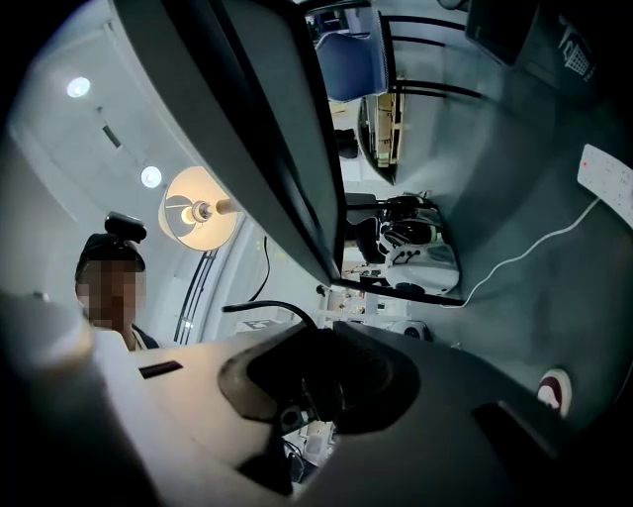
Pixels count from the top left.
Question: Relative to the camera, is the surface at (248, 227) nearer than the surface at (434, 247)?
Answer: Nope

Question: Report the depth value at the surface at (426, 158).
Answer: ~0.982 m

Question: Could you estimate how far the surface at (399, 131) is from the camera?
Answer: ~1.518 m

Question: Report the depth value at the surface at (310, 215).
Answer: ~0.330 m

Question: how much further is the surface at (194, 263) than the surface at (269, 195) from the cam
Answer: ~2.041 m

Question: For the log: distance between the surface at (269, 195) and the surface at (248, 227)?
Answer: ~2.573 m

